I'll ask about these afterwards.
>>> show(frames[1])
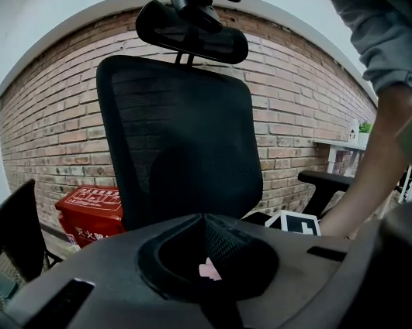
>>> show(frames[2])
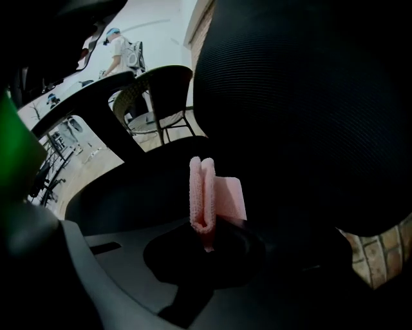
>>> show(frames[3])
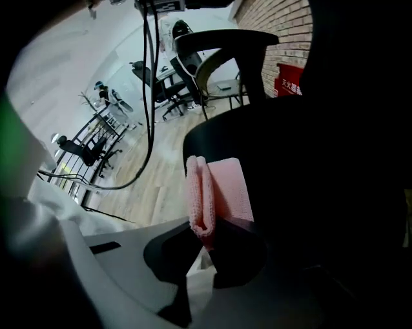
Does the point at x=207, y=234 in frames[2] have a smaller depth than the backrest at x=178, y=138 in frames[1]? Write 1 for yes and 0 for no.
1
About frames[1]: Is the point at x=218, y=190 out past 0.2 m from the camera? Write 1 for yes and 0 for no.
1
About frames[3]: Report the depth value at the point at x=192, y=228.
~0.078 m
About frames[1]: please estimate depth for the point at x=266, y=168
~0.576 m
